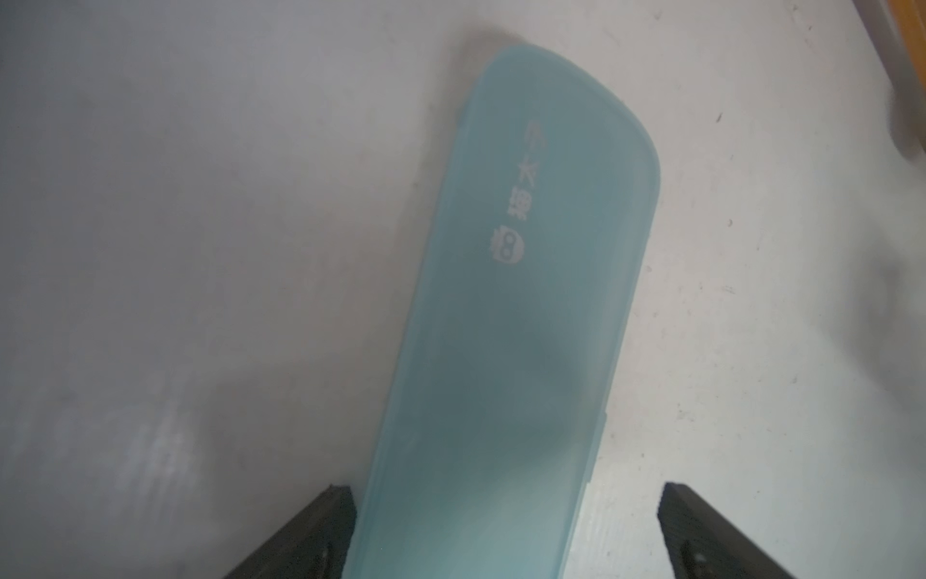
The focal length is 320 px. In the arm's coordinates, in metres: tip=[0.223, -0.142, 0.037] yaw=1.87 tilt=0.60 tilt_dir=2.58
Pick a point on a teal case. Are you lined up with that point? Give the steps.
Teal case: pixel (486, 449)
Where the gripper would land, going straight down: (471, 467)
Offset right in the image ~ 0.006 m
Offset up in the image ~ 0.005 m
Image right, in the arm's axes = (cos(yaw), sin(yaw)) = (cos(1.87), sin(1.87)) = (-0.295, 0.956)
Image up, in the arm's axes = (-sin(yaw), cos(yaw)) = (-0.956, -0.295)
Move = offset right * image right + offset up * image up = 0.006 * (-0.295, 0.956) + 0.005 * (-0.956, -0.295) = (-0.007, 0.004) m
New position = tip + move = (0.223, -0.142) + (-0.007, 0.004) = (0.216, -0.138) m
Distance to move = sqrt((-0.007)**2 + 0.004**2) = 0.008 m
Lined up (within 0.02 m)? 0.008 < 0.02, so yes
